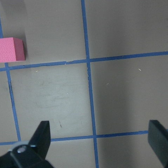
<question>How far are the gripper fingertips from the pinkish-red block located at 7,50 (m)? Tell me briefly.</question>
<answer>Roughly 0.353m.</answer>
